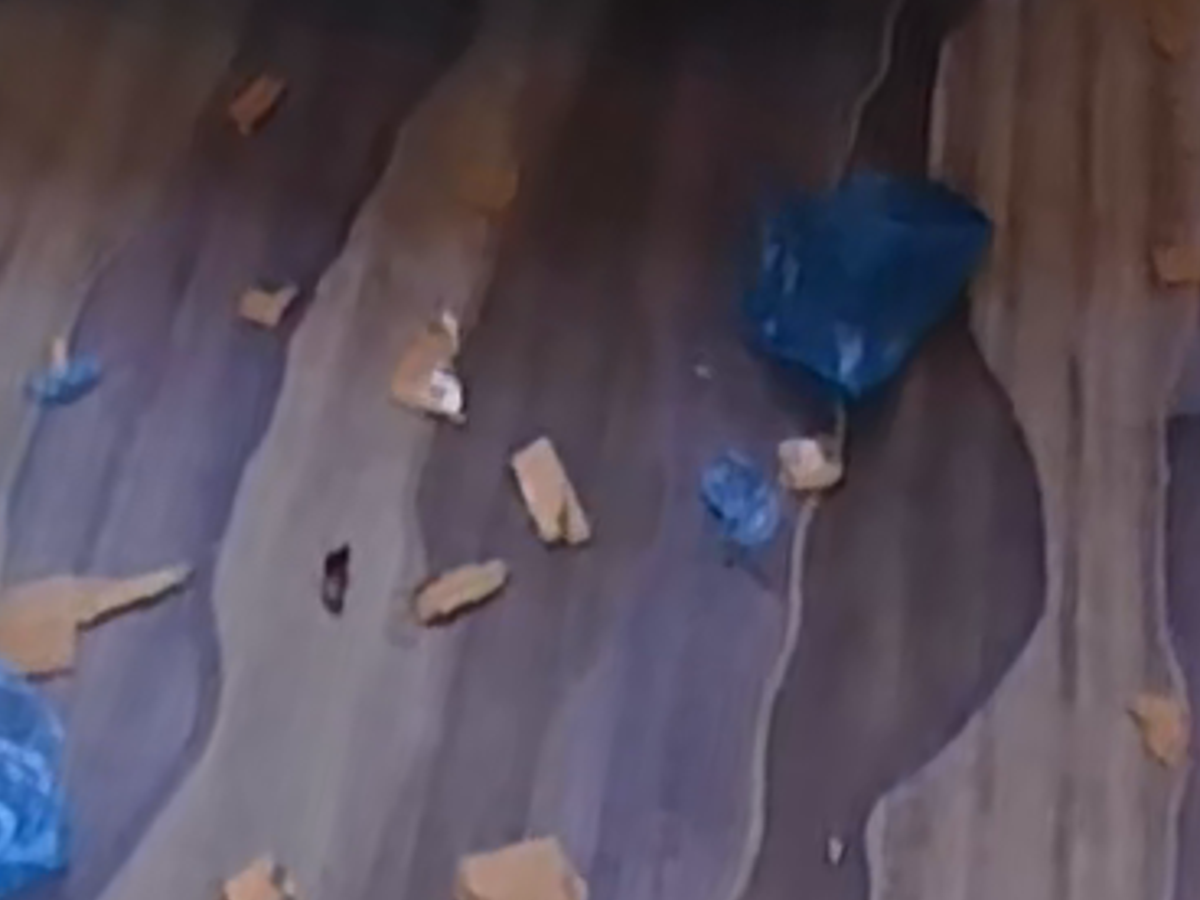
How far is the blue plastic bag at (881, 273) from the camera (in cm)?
157.9
